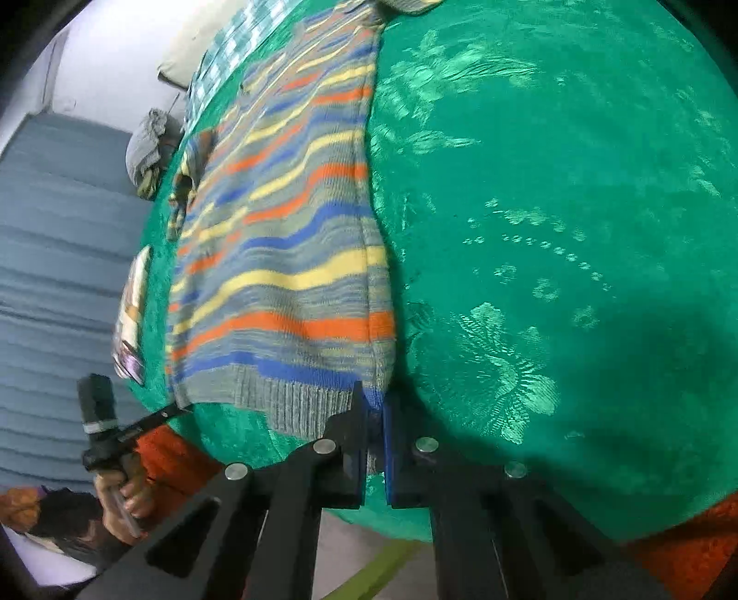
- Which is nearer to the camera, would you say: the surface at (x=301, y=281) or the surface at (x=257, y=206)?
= surface at (x=301, y=281)
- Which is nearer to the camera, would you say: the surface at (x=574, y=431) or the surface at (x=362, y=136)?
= surface at (x=574, y=431)
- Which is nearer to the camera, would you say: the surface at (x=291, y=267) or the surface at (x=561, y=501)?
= surface at (x=561, y=501)
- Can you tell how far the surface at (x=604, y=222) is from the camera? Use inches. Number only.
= 2.6
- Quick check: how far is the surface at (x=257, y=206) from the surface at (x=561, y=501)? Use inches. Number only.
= 9.4
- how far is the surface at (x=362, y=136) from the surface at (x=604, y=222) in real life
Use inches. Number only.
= 4.9
